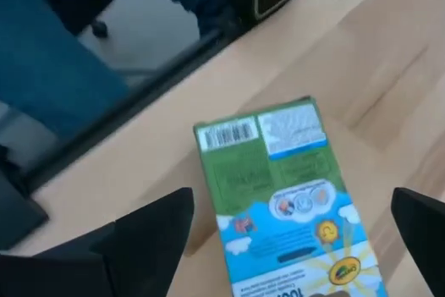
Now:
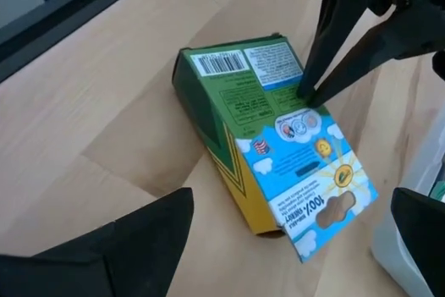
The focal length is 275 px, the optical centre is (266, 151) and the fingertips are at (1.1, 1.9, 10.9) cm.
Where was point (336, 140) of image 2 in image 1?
[348, 224]
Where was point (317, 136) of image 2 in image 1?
[323, 216]
